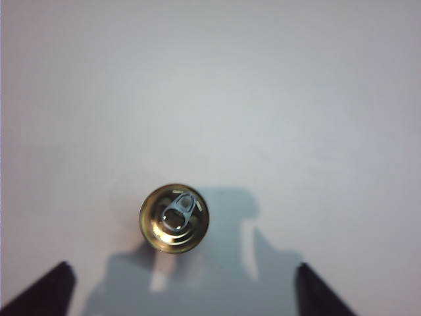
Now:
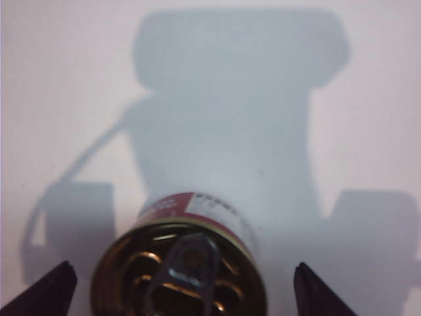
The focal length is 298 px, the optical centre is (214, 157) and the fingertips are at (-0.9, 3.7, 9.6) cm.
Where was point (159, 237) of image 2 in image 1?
[174, 191]
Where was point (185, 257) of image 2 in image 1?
[182, 200]
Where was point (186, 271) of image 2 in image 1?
[181, 205]
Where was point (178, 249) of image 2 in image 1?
[180, 197]
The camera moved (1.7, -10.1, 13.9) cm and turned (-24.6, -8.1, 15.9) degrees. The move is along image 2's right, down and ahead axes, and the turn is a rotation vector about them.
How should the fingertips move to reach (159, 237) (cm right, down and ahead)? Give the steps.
Match in image 1: (174, 191)
Lens distortion: small
With the camera's turn undone = (174, 191) rotated by (24.6, 8.1, -15.9) degrees = (209, 66)
Parallax in y = 66 - 237 = -171 px
Pixels from centre = 66 - 157 = -91 px
Depth = (focal length * move down - pixels from centre * move ahead) / parallax = (298 * (-10.1) - (-91) * 13.9) / (-171) = (-3009.8 - (-1264.9)) / (-171) = -1744.9 / (-171) = 10.2 cm
Right of the camera = (x - centre x) * depth / focal length = (159 - 214) * 10.2 / 298 = -1.9 cm
Down from the camera = (y - centre y) * depth / focal length = (237 - 157) * 10.2 / 298 = 2.7 cm
From the fingertips = (right, down, depth) - fingertips = (-1.9, 2.7, 10.2) - (-0.9, 3.7, 9.6) = (-1.0, -1.0, 0.6) cm
Between the fingers? maybe
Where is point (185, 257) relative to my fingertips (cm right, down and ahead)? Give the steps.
Match in image 1: (182, 200)
Lens distortion: small
With the camera's turn undone = (182, 200) rotated by (24.6, 8.1, -15.9) degrees = (219, 72)
Parallax in y = 72 - 257 = -185 px
Pixels from centre = 72 - 157 = -85 px
Depth = (focal length * move down - pixels from centre * move ahead) / parallax = (298 * (-10.1) - (-85) * 13.9) / (-185) = (-3009.8 - (-1181.5)) / (-185) = -1828.3 / (-185) = 9.9 cm
Right of the camera = (x - centre x) * depth / focal length = (185 - 214) * 9.9 / 298 = -1.0 cm
Down from the camera = (y - centre y) * depth / focal length = (257 - 157) * 9.9 / 298 = 3.3 cm
From the fingertips = (right, down, depth) - fingertips = (-1.0, 3.3, 9.9) - (-0.9, 3.7, 9.6) = (-0.1, -0.4, 0.3) cm
Between the fingers? yes
